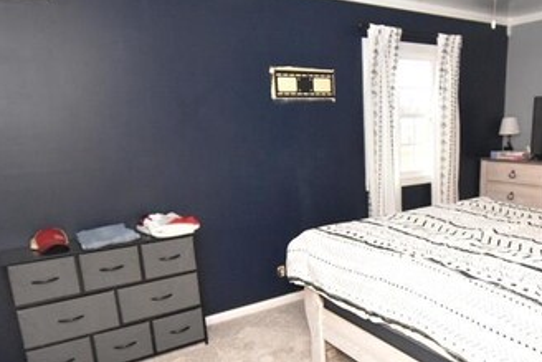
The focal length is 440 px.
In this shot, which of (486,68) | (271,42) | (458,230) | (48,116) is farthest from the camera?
(486,68)

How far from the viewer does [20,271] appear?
2576mm

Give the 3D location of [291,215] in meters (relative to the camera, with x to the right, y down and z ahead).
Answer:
(0.19, 0.29, 3.63)

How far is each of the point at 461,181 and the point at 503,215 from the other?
6.52 ft

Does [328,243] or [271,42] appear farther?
[271,42]

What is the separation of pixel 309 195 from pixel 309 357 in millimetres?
1409

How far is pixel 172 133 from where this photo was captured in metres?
3.22

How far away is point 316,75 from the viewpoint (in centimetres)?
359

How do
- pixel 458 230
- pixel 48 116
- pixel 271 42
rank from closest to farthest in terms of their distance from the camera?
1. pixel 458 230
2. pixel 48 116
3. pixel 271 42

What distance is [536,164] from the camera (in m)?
3.70

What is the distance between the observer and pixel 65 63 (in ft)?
9.71

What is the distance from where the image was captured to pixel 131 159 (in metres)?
3.13

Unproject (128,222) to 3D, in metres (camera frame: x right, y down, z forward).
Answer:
(-0.89, 0.29, 3.14)

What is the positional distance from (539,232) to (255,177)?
80.9 inches

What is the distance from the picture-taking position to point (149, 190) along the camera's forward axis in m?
3.18

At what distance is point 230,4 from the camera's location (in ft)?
10.9

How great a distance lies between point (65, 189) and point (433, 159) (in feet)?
9.81

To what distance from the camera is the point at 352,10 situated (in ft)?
12.2

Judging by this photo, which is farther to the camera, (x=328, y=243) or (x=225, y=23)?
(x=225, y=23)

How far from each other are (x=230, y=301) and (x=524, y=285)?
93.4 inches

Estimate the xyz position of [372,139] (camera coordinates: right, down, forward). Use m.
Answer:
(0.90, -0.35, 3.79)

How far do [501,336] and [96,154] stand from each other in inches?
101
